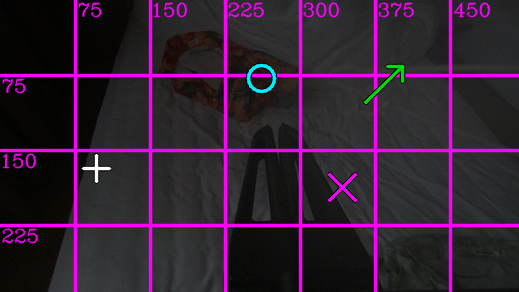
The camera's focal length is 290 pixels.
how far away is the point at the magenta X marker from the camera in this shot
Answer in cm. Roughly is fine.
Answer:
Approximately 70cm.
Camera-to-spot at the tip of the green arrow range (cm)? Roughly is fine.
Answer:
98cm or so.
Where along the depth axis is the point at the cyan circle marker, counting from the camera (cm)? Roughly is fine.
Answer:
About 81cm from the camera.
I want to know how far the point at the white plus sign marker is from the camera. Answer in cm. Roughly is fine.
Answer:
It's about 68cm away.
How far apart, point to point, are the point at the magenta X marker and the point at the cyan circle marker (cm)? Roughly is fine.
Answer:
Close to 37cm.
